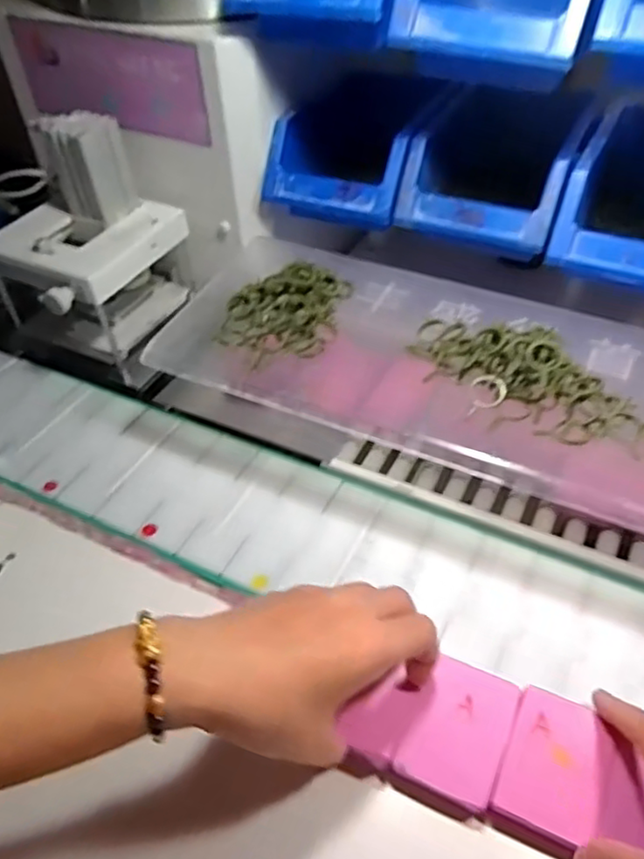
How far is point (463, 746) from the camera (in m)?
0.351
